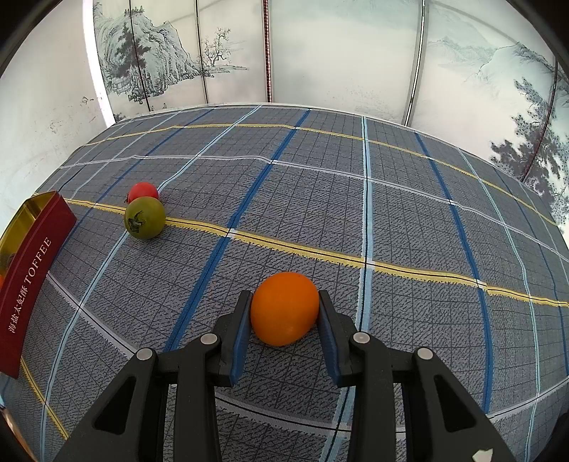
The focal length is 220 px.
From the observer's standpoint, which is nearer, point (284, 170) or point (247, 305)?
point (247, 305)

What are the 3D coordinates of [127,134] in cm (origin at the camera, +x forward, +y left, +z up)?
(36.5, 35.6, 24.6)

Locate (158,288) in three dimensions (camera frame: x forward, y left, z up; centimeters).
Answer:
(13.2, 8.5, -3.3)

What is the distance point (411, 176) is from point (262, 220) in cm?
18.4

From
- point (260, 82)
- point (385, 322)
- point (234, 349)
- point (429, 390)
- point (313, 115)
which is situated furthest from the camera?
point (260, 82)

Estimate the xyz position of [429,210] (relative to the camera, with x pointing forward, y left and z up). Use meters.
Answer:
(0.179, -0.146, 0.031)

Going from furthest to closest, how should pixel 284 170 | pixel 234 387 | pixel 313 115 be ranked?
pixel 313 115 → pixel 284 170 → pixel 234 387

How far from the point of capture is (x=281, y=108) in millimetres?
367

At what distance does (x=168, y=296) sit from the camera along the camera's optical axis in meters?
0.128

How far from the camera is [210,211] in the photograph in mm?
177

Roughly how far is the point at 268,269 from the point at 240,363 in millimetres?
74

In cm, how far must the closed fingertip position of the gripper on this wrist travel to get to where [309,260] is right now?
3.3

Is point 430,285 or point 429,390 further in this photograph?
point 430,285

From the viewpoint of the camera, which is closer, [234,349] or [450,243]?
[234,349]

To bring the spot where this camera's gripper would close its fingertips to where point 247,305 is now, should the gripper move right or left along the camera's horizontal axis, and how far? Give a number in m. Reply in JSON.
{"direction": "left", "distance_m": 0.018}

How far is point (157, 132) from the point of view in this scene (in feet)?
1.099

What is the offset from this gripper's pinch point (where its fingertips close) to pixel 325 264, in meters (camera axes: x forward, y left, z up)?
(0.014, -0.028, 0.021)

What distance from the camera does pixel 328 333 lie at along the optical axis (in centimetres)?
8.3

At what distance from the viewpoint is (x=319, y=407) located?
87 millimetres

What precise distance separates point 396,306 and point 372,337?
6.1cm

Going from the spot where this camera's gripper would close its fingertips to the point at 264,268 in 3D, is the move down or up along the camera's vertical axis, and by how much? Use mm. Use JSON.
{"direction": "up", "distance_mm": 19}

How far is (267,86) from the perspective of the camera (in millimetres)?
643

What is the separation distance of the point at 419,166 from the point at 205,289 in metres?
0.281

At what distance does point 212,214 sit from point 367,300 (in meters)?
0.135

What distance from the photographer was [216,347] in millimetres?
72

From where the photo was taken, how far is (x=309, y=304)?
0.100 metres

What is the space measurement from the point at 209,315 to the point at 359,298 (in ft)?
0.303
